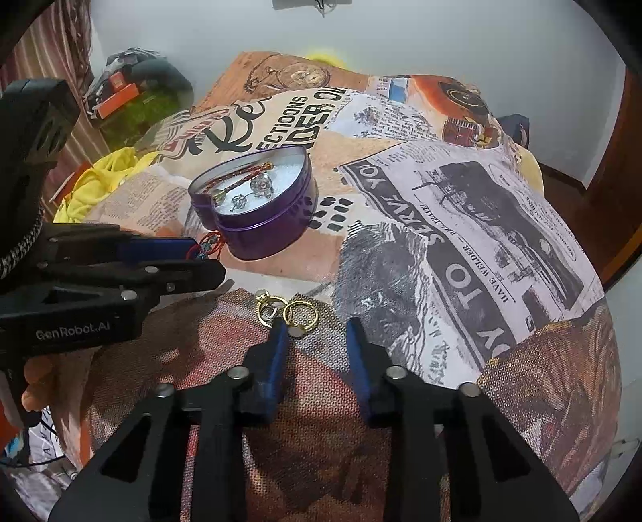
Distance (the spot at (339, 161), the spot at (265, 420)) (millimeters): 222
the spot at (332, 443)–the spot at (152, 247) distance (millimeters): 152
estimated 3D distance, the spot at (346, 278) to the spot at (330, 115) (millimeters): 239
